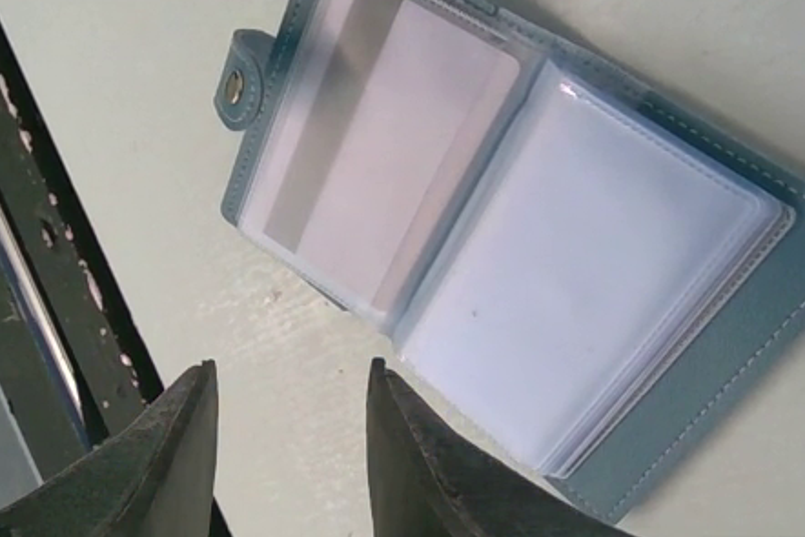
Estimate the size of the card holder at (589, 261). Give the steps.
True span ≈ 16.4 cm
Edges: (264, 33), (751, 382)
Span in pixels = √((751 − 264)² + (382 − 33)²) = 599 px
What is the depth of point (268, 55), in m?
0.236
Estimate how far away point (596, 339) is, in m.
0.198
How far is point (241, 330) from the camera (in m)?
0.304
